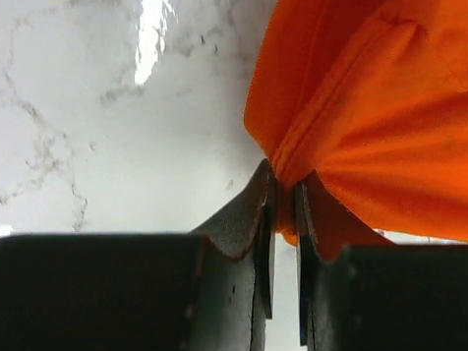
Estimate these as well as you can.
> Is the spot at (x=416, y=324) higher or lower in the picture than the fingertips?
lower
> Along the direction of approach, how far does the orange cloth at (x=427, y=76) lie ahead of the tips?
around 1.4 centimetres
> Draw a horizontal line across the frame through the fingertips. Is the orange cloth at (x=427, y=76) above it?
yes
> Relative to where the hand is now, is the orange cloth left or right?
right
